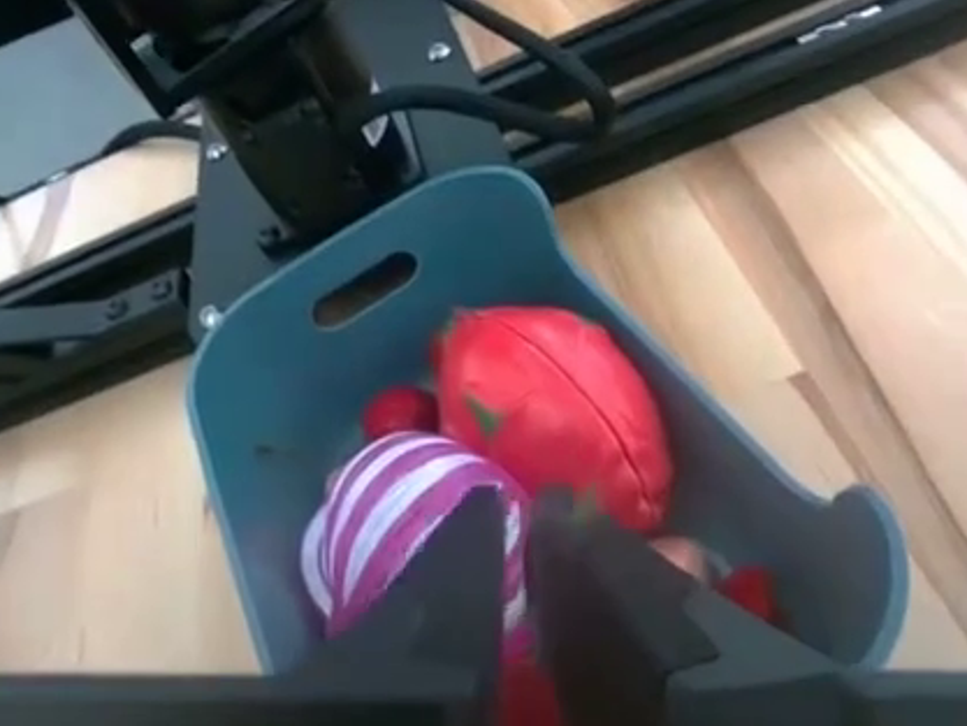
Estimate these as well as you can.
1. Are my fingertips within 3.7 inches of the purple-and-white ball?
yes
